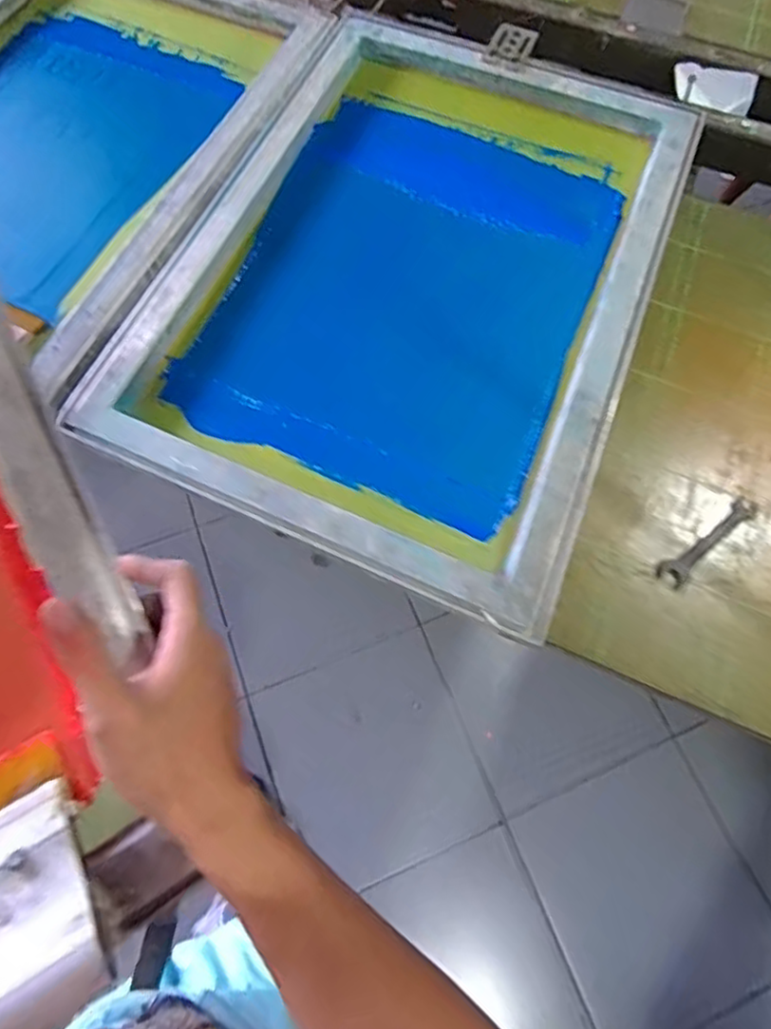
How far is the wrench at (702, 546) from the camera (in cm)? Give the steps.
Edges: (662, 582), (755, 504)
Real size parallel to the image plane ≈ 11.1 cm
Size in pixels = sqrt((755 - 662)^2 + (582 - 504)^2) = 121 px
Focal length ≈ 650 px
Distance from the camera = focal length * real size / size in pixels = 650 * 11.1 / 121 = 59.6 cm
